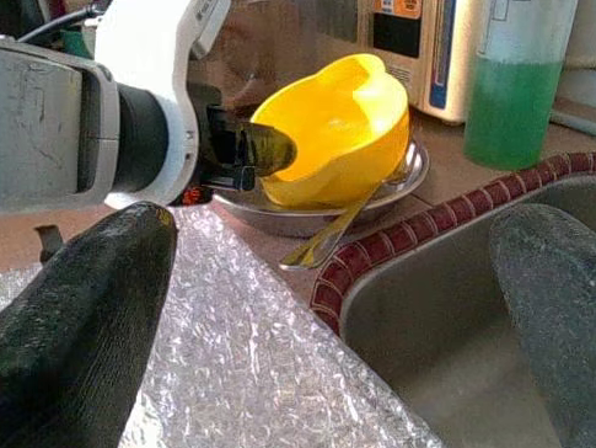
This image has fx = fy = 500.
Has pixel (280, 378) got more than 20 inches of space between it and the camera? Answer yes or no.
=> no
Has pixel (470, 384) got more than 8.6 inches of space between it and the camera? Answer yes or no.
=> yes
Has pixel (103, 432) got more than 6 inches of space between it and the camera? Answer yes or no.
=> no
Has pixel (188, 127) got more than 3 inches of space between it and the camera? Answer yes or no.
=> yes
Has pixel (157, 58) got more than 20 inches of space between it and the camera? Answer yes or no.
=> no
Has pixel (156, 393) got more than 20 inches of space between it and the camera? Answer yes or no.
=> no
